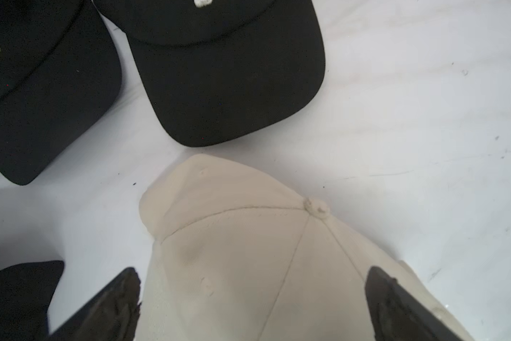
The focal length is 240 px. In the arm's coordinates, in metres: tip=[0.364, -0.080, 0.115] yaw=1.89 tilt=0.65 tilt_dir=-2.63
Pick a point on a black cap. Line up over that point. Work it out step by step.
Black cap: pixel (207, 1)
Where the gripper would land: (260, 265)
Error right in the image ≈ -0.038 m
Error up in the image ≈ 0.156 m
Image right, in the arm's axes = (cos(yaw), sin(yaw)) = (cos(1.89), sin(1.89)) = (-0.314, 0.949)
Image up, in the arm's axes = (-sin(yaw), cos(yaw)) = (-0.949, -0.314)
Move = error right × image right + error up × image up = -0.038 × (-0.314, 0.949) + 0.156 × (-0.949, -0.314) = (-0.136, -0.085) m
Target = tip + move = (0.364, -0.080) + (-0.136, -0.085) = (0.228, -0.165) m
Length of the move = √((-0.136)² + (-0.085)²) = 0.160 m
Lined up already (within 0.02 m)? 0.160 ≥ 0.02, so no
